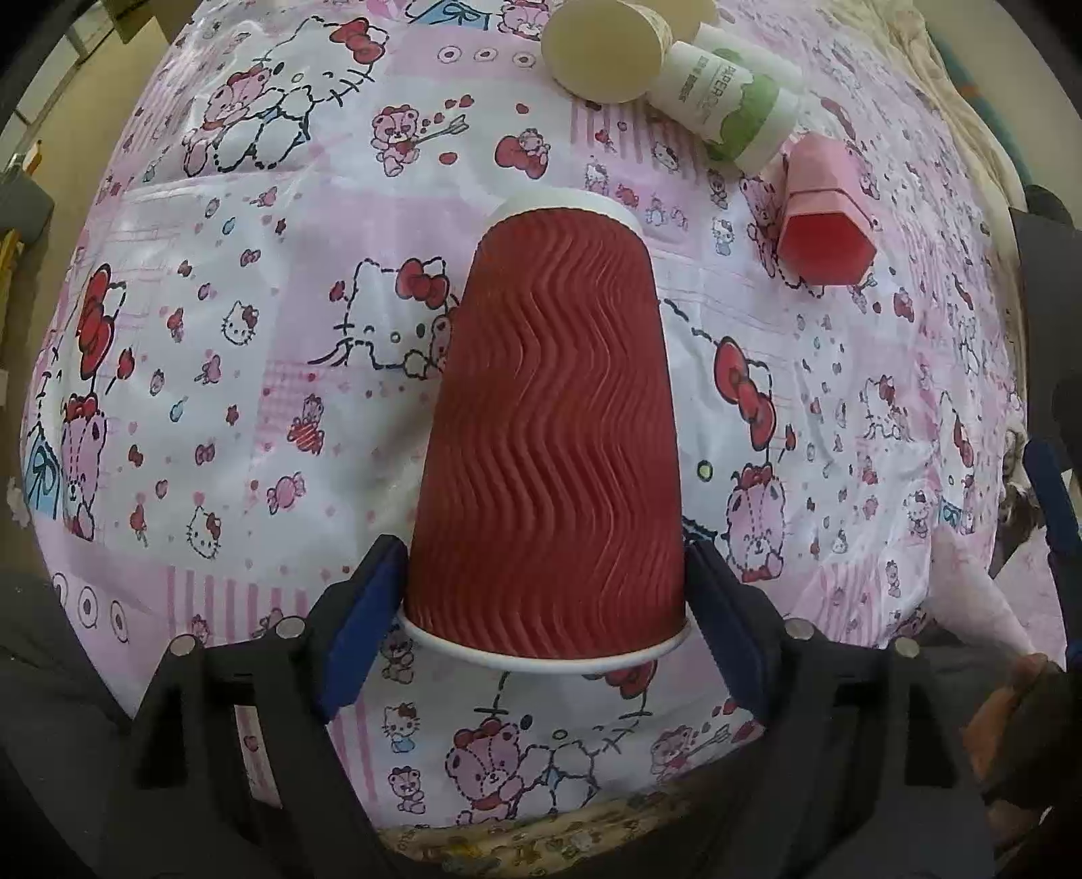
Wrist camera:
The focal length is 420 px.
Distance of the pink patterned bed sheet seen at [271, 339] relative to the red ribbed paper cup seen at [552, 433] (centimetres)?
12 cm.
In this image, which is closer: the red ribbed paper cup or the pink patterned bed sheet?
The red ribbed paper cup.
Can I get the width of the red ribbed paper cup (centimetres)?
6 cm.
